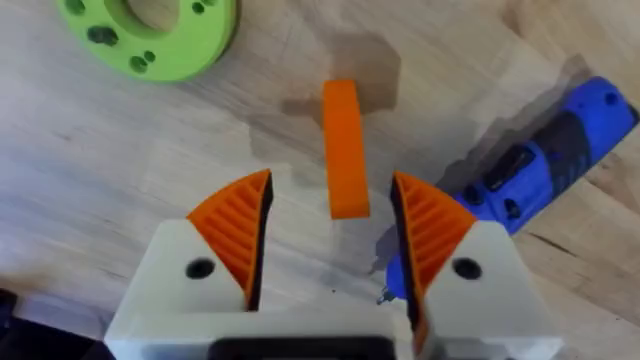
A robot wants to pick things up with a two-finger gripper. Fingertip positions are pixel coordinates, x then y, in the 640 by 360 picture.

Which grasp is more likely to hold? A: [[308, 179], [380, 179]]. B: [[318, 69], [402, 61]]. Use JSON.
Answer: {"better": "A", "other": "misses"}

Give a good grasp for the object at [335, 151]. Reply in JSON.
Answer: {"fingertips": [[305, 153], [383, 150]]}

